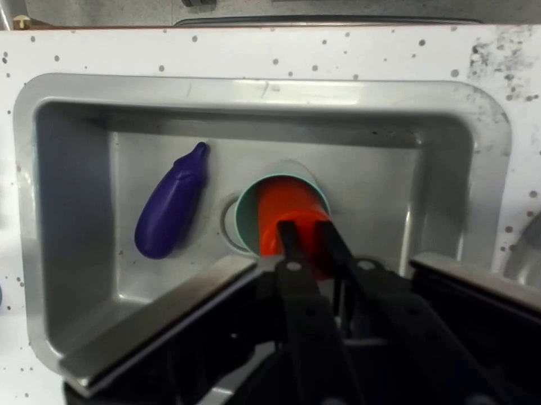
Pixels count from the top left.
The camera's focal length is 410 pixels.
For point [434, 344] versus point [389, 171], closer to the camera is point [434, 344].
Of point [188, 271] and point [36, 143], the one with the larger depth is point [188, 271].
A string stretched from point [36, 143] to point [434, 344] would measure 24 cm.
When point [505, 210] and point [119, 242] are compared by distance to the camera, the closer is point [505, 210].
The distance from the camera to point [87, 291] comes out to 29 cm.
The direct distance between point [119, 242] and point [389, 171] works out to 20 cm.
